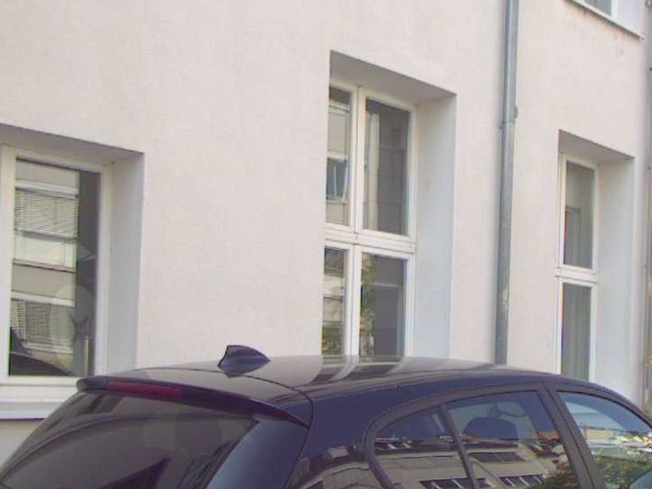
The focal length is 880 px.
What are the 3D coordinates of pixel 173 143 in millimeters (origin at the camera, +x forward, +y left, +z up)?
(5386, 919, 572)

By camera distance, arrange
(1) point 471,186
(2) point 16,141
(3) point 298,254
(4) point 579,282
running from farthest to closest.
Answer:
(4) point 579,282 > (1) point 471,186 > (3) point 298,254 > (2) point 16,141

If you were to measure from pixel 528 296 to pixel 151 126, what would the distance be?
3.92 metres

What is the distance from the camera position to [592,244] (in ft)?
30.4

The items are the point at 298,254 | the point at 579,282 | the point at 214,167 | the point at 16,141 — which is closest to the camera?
the point at 16,141

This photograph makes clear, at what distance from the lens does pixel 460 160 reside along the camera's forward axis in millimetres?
7272

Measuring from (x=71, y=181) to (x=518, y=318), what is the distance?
3906 millimetres

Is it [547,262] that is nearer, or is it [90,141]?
[90,141]

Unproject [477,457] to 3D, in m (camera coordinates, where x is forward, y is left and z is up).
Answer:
(3.06, -0.54, -0.72)

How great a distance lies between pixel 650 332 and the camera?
8.79m

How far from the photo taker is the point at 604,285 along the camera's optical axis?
29.7 feet

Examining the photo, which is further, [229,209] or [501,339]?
[501,339]

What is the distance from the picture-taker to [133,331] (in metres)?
5.11

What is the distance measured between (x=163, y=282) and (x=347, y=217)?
2.00 m

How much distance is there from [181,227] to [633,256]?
5.43 meters

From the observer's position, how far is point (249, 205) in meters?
5.76

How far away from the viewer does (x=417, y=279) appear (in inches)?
285

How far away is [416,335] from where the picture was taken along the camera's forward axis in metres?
7.18

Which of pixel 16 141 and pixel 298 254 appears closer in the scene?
pixel 16 141

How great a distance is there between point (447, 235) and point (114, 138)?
118 inches

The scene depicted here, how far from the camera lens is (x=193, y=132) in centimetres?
550

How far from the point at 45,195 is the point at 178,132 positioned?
6.34 feet

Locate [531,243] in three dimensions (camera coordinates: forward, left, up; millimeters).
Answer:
(7851, -1796, 3)
